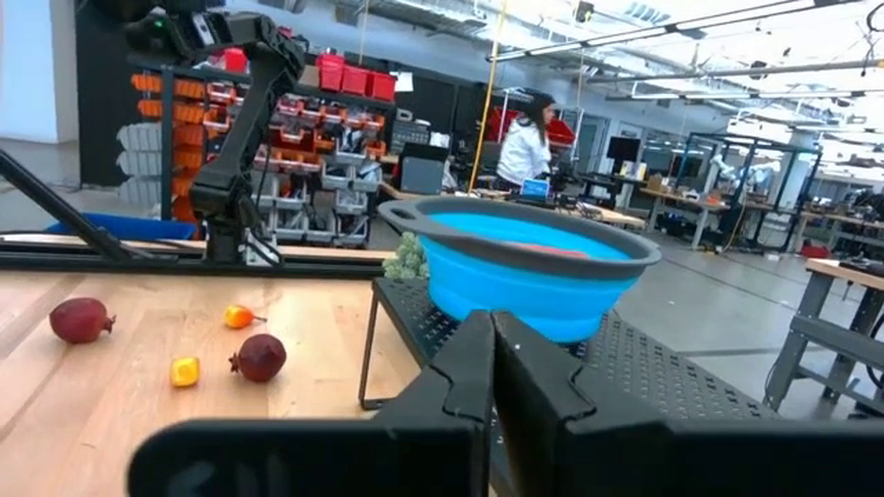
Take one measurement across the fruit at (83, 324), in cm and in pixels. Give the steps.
Physical size ≈ 5.0 cm
Opposite edges: (71, 299), (92, 341)
Size in the image = √((92 - 71)² + (341 - 299)²) = 47 px
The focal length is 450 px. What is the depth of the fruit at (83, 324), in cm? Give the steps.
Depth = focal length · physical size / size in the image = 450 · 5.0 / 47 = 47.9 cm
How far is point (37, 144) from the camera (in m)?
4.56
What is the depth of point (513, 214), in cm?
45.2
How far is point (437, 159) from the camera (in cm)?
248.4
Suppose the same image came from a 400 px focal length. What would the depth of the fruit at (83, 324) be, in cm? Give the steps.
Depth = focal length · physical size / size in the image = 400 · 5.0 / 47 = 42.6 cm
